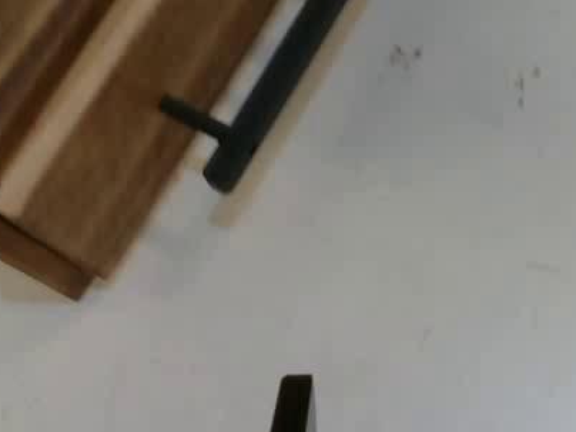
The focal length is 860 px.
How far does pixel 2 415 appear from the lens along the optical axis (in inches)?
19.19

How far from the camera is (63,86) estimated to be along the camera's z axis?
1.333 feet

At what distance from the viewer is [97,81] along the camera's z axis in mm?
409

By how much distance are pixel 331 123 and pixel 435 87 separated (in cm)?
6.4

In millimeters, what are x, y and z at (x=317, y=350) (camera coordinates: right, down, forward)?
(16, 73, 463)

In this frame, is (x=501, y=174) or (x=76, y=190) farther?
(x=501, y=174)

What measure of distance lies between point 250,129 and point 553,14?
199 millimetres

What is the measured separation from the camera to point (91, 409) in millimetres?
478

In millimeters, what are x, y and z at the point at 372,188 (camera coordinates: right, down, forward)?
(48, -16, 489)

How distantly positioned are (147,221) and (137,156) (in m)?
0.057

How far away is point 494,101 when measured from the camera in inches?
19.35

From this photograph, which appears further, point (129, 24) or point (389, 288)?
point (389, 288)

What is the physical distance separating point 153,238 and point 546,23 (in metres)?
0.261

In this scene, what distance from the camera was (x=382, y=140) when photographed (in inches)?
19.59

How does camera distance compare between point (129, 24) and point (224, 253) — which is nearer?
point (129, 24)

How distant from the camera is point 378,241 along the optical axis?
477mm

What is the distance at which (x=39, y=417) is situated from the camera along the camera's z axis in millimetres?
483

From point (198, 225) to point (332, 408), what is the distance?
5.20 inches

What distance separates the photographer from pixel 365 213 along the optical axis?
485 mm

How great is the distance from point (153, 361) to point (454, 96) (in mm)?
228

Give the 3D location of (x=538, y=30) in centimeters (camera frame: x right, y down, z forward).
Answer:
(14.6, -10.8, 50.1)
